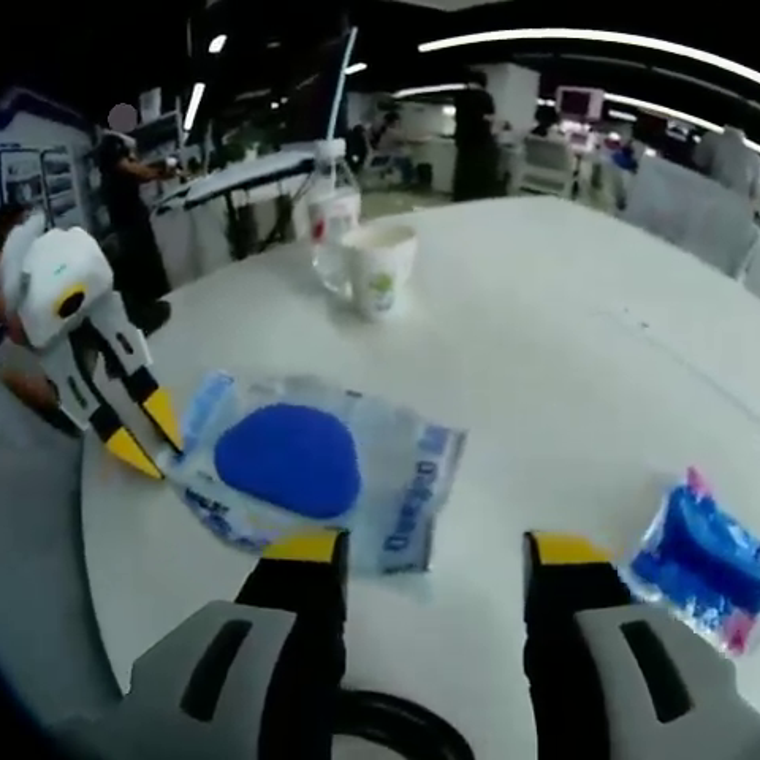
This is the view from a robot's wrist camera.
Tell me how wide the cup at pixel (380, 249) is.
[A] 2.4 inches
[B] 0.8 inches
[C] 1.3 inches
[A] 2.4 inches
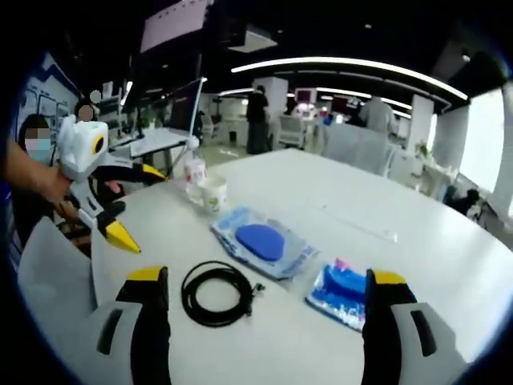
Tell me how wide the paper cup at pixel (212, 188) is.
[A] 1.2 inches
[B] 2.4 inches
[B] 2.4 inches
